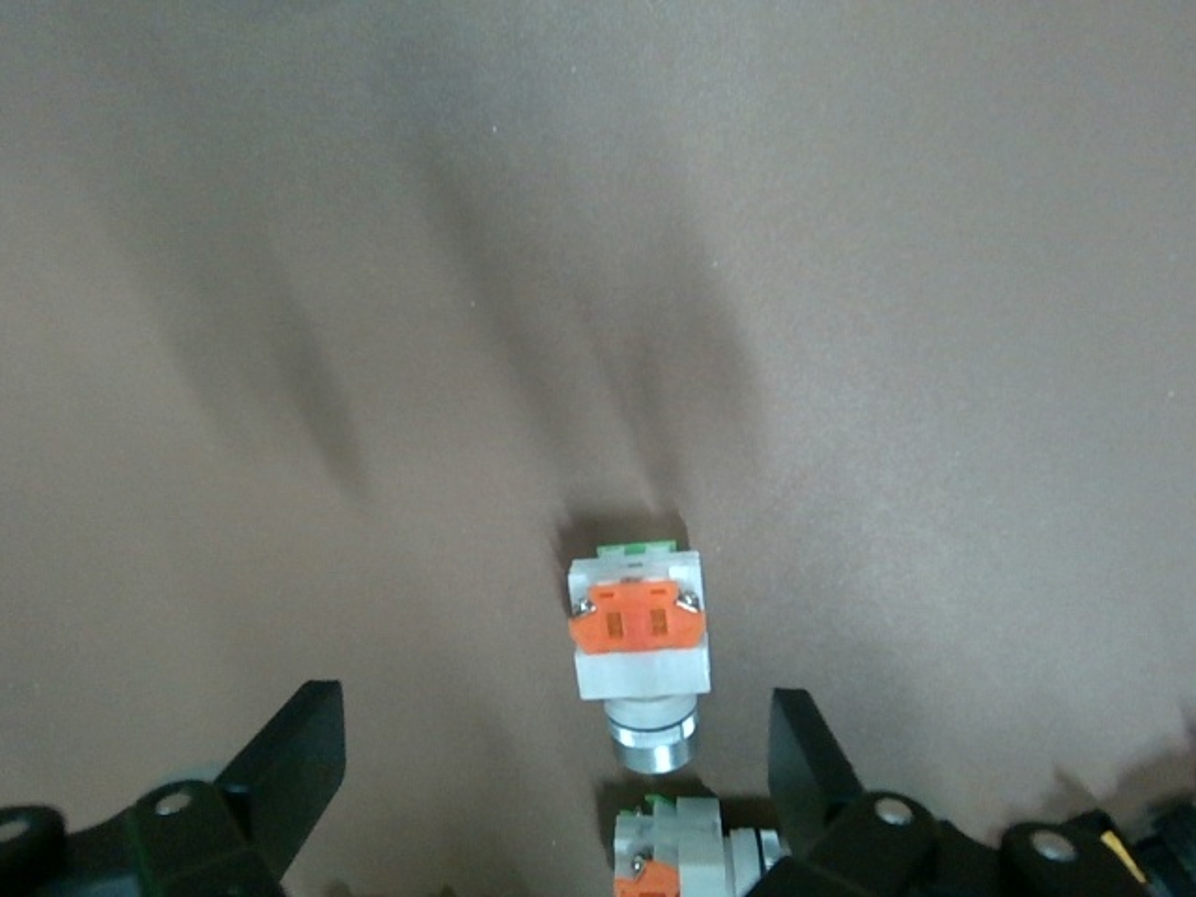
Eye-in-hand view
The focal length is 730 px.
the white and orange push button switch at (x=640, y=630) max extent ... 6.6 centimeters
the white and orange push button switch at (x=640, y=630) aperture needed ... 3.6 centimeters
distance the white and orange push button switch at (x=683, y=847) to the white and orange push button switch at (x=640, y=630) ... 8.0 centimeters
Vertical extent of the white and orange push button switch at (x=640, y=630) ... 3.0 centimeters
